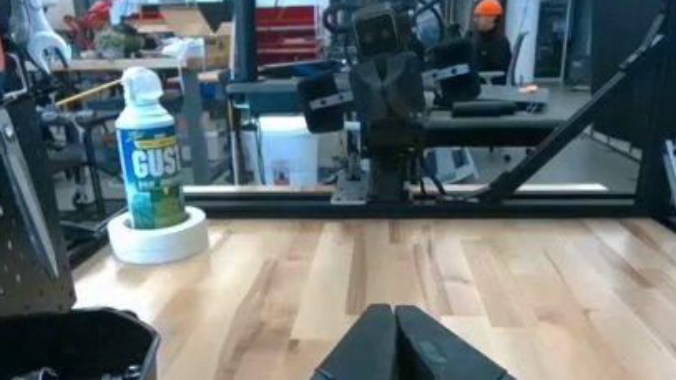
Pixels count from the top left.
Operator: From this vantage point, how far off is the spot at pixel x=371, y=57?
Robot: 586 millimeters
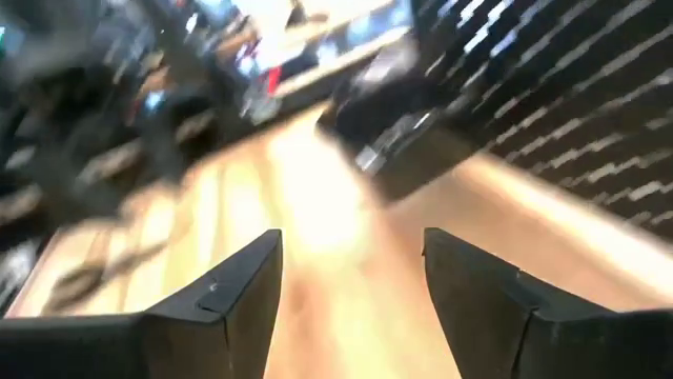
Operator: From this vantage point, how far off is the spot at pixel x=506, y=303?
Robot: 65 millimeters
